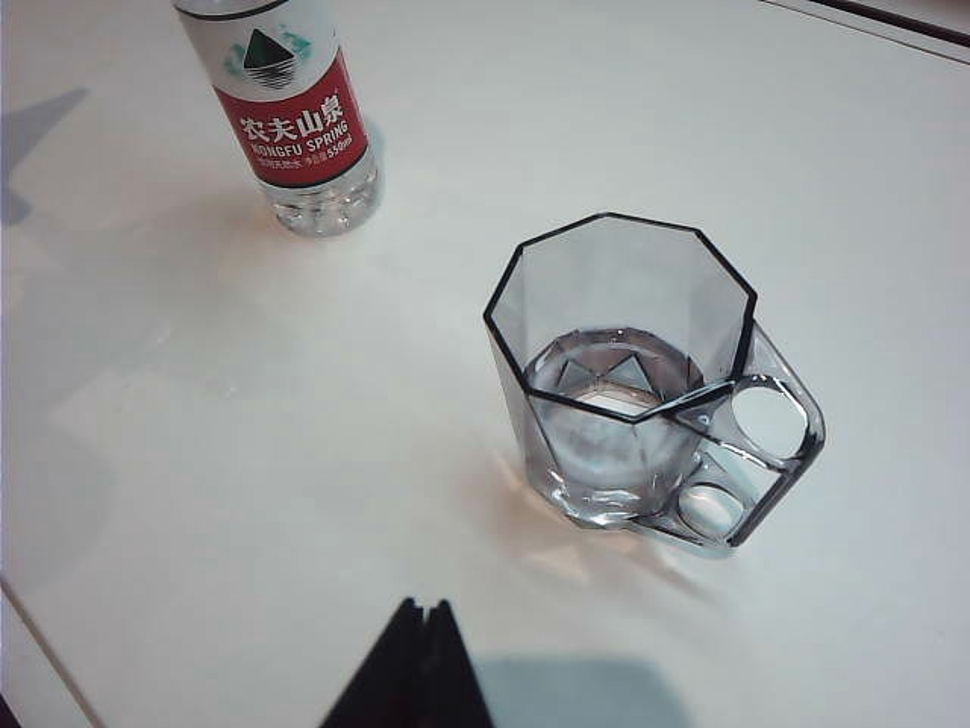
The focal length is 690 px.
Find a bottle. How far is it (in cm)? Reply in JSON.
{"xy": [270, 56], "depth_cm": 28.4}
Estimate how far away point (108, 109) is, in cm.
44.7
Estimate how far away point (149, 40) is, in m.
0.493
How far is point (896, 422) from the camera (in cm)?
29.3
